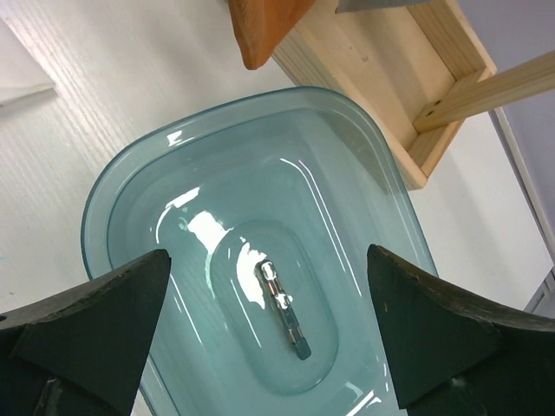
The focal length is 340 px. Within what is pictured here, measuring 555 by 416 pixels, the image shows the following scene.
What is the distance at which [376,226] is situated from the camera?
1.305 feet

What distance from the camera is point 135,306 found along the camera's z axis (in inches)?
4.49

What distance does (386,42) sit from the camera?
0.44 m

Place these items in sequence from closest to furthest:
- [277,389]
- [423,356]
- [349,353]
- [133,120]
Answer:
[423,356], [133,120], [277,389], [349,353]

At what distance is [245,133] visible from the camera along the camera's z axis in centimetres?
27.6

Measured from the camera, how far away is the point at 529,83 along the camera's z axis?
0.32m

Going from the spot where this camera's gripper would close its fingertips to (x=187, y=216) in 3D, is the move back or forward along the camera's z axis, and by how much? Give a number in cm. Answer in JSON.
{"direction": "forward", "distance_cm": 15.7}

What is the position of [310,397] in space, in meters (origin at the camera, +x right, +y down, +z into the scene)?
(0.031, 0.188, 0.343)

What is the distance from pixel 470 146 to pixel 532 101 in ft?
0.44

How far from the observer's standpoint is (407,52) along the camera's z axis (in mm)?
451

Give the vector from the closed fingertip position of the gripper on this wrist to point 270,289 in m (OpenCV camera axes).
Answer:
(-0.004, 0.057, 0.182)

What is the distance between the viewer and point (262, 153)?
0.34 meters

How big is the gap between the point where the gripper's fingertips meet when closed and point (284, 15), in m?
0.17

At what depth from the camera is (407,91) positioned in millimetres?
444

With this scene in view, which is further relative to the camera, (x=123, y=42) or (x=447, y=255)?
(x=447, y=255)

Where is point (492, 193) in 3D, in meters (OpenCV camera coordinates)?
(0.324, -0.026, 0.517)

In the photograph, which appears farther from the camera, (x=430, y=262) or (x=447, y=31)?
(x=447, y=31)

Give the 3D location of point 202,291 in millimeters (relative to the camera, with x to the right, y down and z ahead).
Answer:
(-69, 73, 307)

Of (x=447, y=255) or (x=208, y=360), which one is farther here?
(x=447, y=255)

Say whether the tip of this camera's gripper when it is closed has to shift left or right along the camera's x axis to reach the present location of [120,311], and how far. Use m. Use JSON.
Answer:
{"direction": "left", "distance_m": 0.043}

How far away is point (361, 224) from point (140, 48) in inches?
11.15

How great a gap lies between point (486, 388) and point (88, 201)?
21.3cm

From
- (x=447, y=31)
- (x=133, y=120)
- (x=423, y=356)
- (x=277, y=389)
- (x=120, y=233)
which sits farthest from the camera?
(x=447, y=31)

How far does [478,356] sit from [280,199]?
0.29m

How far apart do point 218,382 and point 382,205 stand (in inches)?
8.60

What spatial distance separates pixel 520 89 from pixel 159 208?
1.168 ft

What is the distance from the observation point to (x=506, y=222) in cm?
52.8
